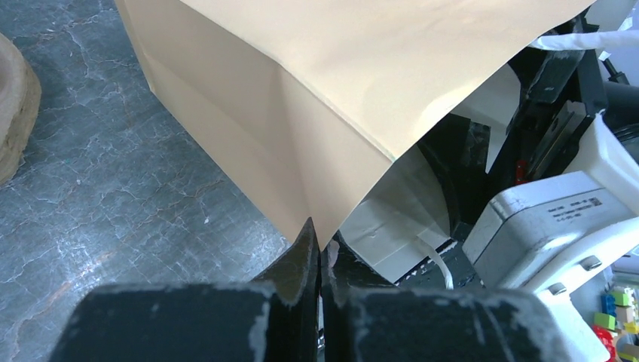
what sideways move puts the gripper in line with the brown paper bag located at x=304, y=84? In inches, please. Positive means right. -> -0.2
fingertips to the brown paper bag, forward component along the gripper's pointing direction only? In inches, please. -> 0.4
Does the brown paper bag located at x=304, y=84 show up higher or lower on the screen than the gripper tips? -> higher
